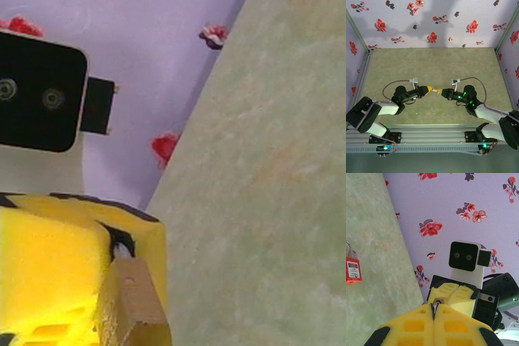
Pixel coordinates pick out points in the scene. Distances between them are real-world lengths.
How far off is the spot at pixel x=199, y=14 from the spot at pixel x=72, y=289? ~710mm.
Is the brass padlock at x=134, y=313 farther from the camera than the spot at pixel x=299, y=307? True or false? False.
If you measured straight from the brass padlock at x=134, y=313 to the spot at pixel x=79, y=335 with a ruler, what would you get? ~45mm.
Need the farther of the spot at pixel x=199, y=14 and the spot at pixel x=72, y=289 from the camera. The spot at pixel x=199, y=14.
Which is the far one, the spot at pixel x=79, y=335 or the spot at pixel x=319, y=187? The spot at pixel x=319, y=187.
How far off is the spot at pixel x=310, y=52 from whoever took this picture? ~494mm.
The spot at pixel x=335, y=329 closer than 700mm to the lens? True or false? True.
